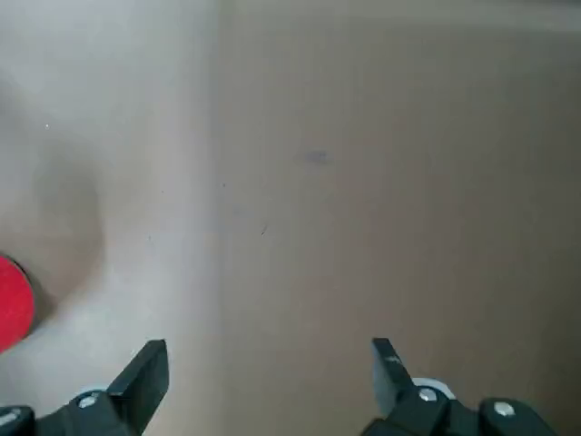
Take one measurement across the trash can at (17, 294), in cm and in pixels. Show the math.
Physical size: about 12.8 cm
Endpoints: (17, 264), (17, 342)
Apparent size = 342 - 264 = 78 px
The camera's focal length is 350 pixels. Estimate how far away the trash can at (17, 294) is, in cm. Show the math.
Depth = focal length * physical size / apparent size = 350 * 12.8 / 78 = 57.4 cm
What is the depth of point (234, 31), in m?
0.565
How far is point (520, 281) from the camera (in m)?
0.633
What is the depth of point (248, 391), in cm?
63.9
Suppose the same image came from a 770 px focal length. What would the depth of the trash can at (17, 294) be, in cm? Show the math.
Depth = focal length * physical size / apparent size = 770 * 12.8 / 78 = 126.4 cm
